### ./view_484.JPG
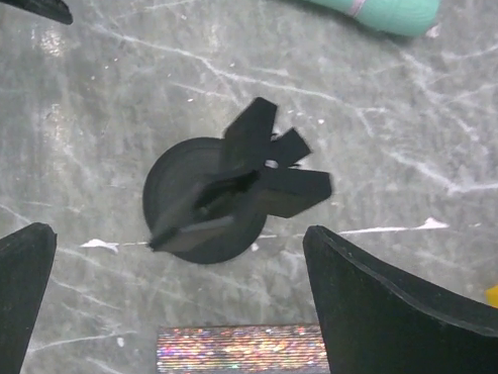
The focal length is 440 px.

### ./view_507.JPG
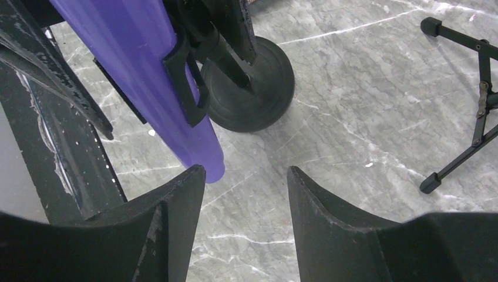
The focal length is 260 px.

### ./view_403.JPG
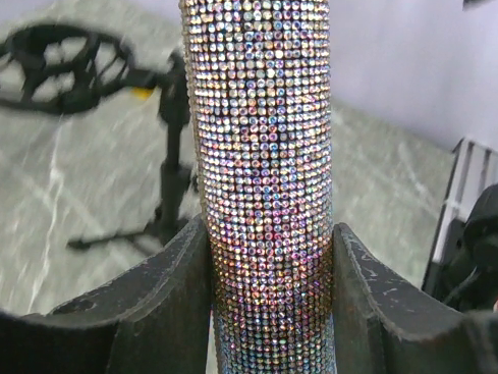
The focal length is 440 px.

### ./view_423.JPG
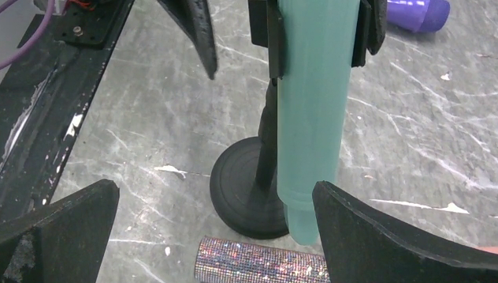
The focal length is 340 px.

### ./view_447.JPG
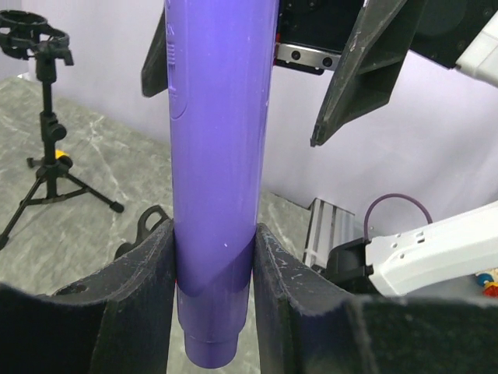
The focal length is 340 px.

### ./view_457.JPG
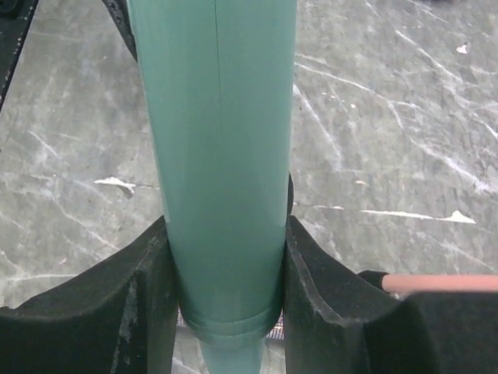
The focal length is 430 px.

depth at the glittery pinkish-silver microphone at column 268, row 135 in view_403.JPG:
10.5 cm
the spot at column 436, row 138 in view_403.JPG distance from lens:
72.1 cm
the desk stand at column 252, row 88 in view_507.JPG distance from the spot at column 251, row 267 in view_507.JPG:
20.6 cm
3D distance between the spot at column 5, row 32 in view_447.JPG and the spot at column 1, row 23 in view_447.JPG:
1.0 cm
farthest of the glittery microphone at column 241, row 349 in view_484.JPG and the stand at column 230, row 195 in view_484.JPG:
the glittery microphone
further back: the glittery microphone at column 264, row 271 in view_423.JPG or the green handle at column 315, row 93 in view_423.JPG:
the glittery microphone
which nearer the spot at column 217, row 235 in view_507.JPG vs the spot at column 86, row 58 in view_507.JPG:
the spot at column 217, row 235 in view_507.JPG
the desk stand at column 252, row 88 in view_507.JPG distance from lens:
29.5 cm
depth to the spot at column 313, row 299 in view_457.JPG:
7.8 cm
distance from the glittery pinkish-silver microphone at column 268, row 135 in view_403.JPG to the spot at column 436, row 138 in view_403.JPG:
69.6 cm
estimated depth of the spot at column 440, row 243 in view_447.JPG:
37.0 cm
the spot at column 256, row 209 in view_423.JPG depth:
33.8 cm
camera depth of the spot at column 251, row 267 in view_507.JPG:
29.1 cm
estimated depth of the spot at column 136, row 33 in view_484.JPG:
38.6 cm
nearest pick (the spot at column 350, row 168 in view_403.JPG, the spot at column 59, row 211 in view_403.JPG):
the spot at column 59, row 211 in view_403.JPG
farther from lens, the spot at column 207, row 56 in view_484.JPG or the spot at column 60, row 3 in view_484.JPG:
the spot at column 207, row 56 in view_484.JPG
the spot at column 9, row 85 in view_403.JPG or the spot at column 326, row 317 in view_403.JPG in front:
the spot at column 326, row 317 in view_403.JPG
